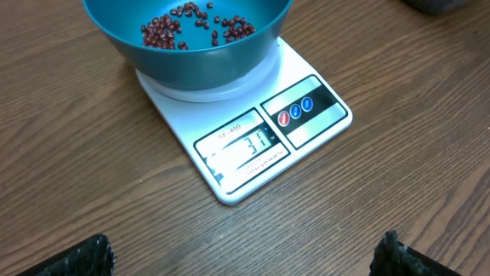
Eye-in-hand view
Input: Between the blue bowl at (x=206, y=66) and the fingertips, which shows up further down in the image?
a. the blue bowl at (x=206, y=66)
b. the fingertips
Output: b. the fingertips
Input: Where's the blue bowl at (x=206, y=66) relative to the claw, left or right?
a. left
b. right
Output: a. left
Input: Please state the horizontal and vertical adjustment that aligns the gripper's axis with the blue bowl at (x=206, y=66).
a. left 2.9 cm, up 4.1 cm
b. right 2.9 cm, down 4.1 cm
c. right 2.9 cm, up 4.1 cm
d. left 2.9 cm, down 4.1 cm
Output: a. left 2.9 cm, up 4.1 cm
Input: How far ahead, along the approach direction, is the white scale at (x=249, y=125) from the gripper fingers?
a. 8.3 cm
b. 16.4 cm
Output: b. 16.4 cm
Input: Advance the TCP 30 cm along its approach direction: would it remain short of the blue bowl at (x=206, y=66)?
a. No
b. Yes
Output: a. No
